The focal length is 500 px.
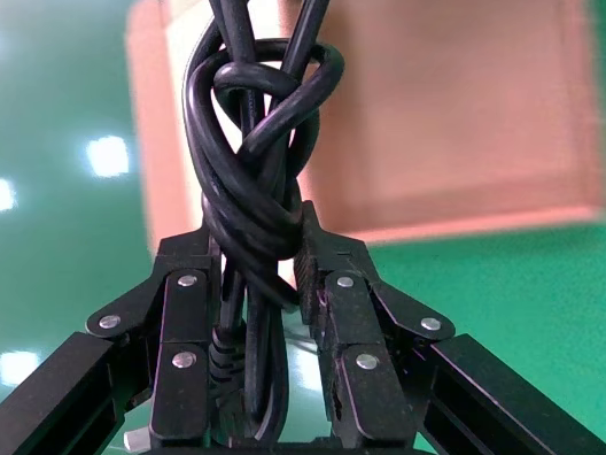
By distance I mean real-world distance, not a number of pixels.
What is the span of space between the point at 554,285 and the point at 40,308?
0.59 m

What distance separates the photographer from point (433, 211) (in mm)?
400

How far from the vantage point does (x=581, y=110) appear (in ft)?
1.17

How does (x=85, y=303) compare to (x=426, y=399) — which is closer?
(x=426, y=399)

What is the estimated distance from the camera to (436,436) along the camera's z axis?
0.372 feet

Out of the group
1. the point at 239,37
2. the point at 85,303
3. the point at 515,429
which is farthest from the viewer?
the point at 85,303

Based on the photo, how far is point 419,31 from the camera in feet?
1.28

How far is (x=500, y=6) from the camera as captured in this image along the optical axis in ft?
1.21

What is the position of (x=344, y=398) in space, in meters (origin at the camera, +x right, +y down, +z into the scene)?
(0.007, 0.031, 0.095)

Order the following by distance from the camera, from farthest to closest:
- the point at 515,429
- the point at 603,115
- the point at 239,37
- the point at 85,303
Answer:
1. the point at 85,303
2. the point at 603,115
3. the point at 239,37
4. the point at 515,429

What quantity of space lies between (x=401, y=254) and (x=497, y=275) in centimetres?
7.1

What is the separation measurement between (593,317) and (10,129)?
0.67 m

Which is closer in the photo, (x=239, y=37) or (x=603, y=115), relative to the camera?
(x=239, y=37)

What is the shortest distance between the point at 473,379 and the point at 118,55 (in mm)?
543

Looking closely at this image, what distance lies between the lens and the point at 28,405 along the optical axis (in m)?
0.08

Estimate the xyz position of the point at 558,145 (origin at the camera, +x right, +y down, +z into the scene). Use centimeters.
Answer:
(17.0, -5.6, 36.3)

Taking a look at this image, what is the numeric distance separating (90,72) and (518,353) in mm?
516

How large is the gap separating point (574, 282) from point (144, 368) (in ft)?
1.11

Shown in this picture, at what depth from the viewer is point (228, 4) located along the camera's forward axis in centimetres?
13.0

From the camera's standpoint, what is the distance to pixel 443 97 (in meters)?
0.39

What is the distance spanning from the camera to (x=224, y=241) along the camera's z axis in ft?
0.46

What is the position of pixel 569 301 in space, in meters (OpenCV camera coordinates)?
(0.180, 0.051, 0.372)

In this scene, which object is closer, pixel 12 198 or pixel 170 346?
pixel 170 346
